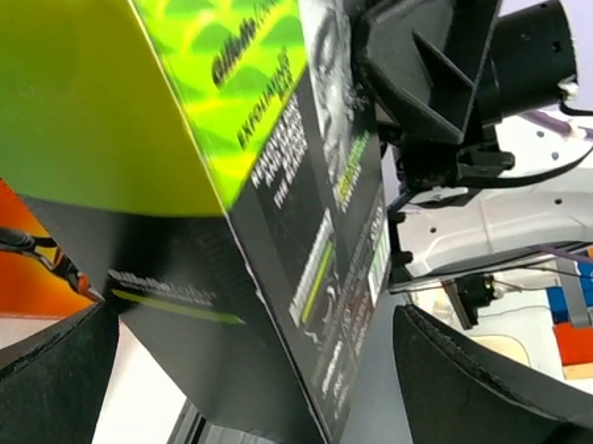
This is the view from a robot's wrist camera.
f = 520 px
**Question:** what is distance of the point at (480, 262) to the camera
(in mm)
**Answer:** Approximately 538 mm

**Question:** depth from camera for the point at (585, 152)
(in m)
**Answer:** Approximately 0.378 m

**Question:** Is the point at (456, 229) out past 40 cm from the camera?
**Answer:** Yes

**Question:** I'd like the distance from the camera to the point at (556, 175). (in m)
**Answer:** Approximately 0.378 m

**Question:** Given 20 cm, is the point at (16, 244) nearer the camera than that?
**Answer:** No

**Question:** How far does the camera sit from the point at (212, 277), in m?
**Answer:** Approximately 0.106 m

